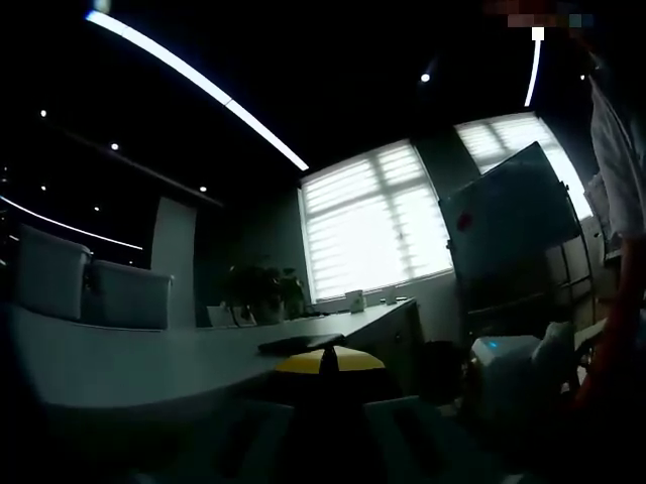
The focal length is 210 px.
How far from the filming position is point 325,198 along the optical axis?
2.666m

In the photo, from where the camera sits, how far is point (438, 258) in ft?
6.358

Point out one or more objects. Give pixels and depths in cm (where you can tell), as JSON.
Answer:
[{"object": "window", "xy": [380, 222]}, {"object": "desk", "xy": [120, 358]}, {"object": "whiteboard", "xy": [510, 227], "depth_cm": 85.3}]

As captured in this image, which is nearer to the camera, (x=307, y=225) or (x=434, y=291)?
(x=434, y=291)

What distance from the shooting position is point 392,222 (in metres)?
2.226

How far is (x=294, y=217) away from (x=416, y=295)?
171.5cm

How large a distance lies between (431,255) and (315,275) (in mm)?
1315

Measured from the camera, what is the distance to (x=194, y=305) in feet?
8.272

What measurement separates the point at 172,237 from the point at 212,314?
184.5cm

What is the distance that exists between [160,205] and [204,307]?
1.566m

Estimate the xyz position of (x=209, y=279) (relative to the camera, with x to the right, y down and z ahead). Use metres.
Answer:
(-1.651, 0.463, 2.580)

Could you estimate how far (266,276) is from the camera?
906 millimetres

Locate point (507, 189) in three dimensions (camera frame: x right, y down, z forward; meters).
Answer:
(0.988, -0.318, 0.850)

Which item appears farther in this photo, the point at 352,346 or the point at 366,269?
the point at 366,269

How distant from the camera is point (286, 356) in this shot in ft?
0.396

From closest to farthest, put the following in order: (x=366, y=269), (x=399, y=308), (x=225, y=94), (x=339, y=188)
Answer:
1. (x=399, y=308)
2. (x=225, y=94)
3. (x=366, y=269)
4. (x=339, y=188)

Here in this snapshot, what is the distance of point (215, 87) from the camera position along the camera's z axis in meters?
1.186

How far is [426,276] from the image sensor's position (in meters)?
1.937
